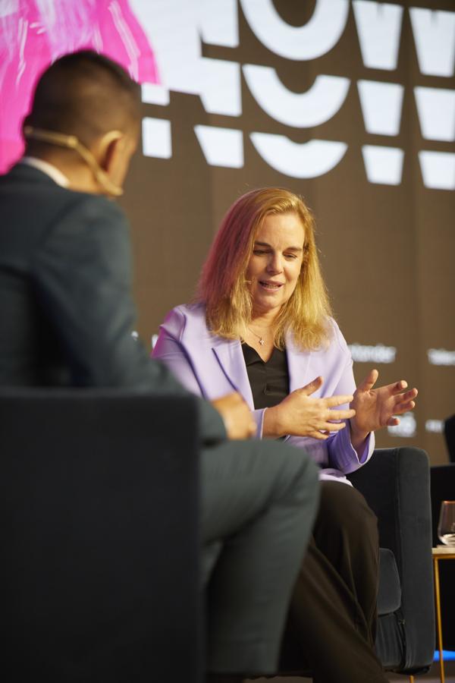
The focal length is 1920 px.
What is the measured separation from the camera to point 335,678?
13.6 feet

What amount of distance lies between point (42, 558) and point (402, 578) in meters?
2.72

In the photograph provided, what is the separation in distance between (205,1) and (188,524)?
6.94 m

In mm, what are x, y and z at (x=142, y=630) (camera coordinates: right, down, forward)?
(-116, 394, 2625)

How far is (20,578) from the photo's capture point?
2.60 metres

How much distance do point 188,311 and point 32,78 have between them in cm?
309

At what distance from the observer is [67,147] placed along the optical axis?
3.01m

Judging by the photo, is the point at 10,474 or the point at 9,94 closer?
the point at 10,474

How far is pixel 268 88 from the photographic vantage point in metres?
9.68

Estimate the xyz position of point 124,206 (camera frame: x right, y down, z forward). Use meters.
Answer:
(-0.48, -0.63, 8.94)

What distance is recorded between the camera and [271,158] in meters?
9.59

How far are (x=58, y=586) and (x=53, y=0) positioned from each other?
614cm

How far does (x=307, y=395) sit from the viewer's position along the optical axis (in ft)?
15.5

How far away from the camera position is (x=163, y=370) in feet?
9.55

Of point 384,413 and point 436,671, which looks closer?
point 384,413

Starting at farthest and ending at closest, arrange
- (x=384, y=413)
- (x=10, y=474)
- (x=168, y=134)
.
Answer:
(x=168, y=134) > (x=384, y=413) > (x=10, y=474)

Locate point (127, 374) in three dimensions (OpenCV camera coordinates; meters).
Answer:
(-0.14, 0.05, 2.76)

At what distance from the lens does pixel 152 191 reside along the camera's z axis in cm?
909

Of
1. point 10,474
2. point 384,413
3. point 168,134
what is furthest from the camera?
point 168,134

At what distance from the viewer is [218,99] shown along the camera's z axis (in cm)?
933

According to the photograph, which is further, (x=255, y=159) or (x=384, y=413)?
(x=255, y=159)

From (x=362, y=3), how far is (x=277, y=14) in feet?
1.96

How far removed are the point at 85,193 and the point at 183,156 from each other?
6.38 m
